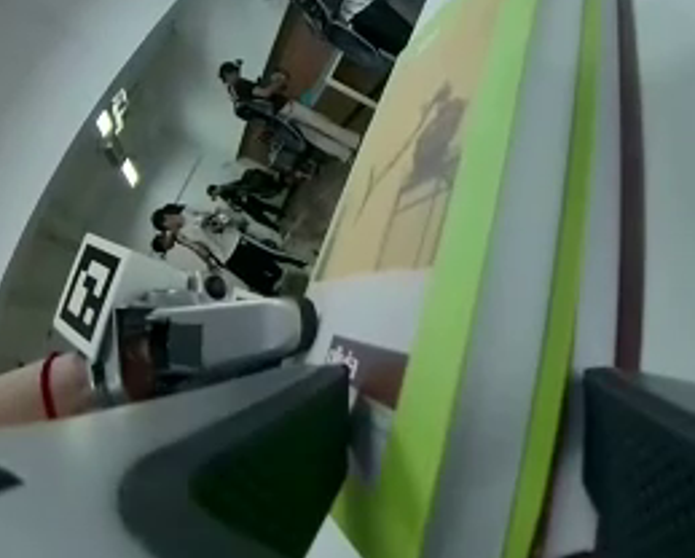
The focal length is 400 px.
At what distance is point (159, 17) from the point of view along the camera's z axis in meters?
2.662

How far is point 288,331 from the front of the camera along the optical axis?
20.5 cm

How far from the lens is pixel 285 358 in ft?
0.685

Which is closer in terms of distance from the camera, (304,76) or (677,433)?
(677,433)

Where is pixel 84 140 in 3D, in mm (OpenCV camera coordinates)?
(-1906, -856, 2681)

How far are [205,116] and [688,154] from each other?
6301 mm

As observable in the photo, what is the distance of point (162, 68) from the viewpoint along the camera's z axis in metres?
4.802

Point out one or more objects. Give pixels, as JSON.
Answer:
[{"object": "green book", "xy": [460, 159]}]

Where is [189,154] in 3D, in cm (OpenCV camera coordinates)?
(-249.7, -179.6, 612.1)

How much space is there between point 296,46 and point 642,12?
15.013 feet

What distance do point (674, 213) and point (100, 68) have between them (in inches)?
133.60

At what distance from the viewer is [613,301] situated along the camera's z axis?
0.114 m

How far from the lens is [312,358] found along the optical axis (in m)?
0.200

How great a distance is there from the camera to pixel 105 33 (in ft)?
8.371

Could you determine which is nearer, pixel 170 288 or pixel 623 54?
pixel 623 54

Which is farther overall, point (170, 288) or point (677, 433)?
point (170, 288)

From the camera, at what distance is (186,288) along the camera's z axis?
0.889ft
